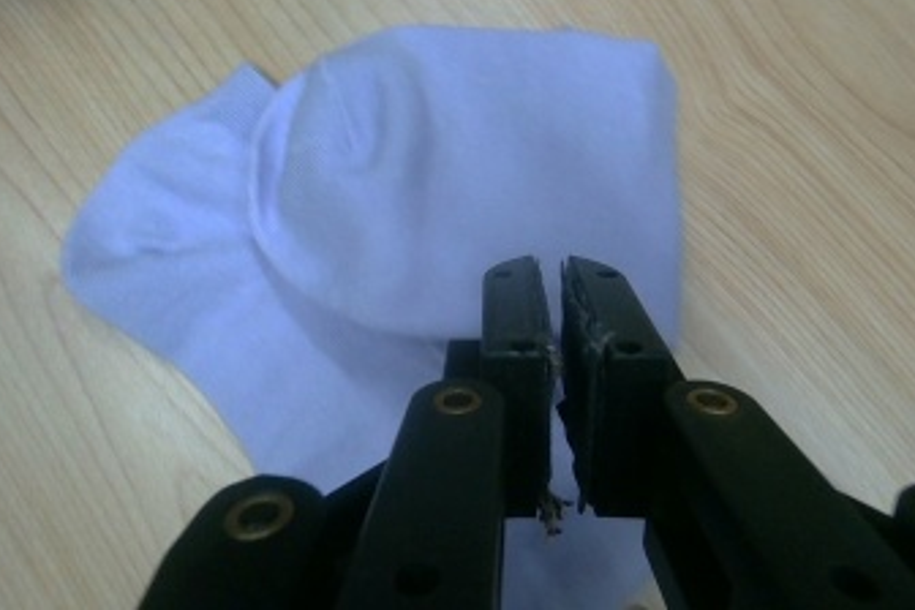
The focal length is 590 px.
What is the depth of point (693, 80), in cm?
17.5
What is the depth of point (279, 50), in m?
0.165
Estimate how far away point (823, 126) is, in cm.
17.6
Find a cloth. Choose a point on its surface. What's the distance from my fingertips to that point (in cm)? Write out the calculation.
Where the fingertips would meet: pixel (536, 317), depth ≈ 11.2 cm
Cloth: pixel (295, 224), depth ≈ 14.9 cm
Ahead = object depth - fingertip depth = 14.9 - 11.2 = 3.7 cm
Right of the fingertips ≈ -5.7 cm
Down from the fingertips ≈ -2.1 cm
Distance = sqrt(ahead^2 + right^2 + down^2) = sqrt(3.7^2 + (-5.7)^2 + (-2.1)^2) = 7.1 cm
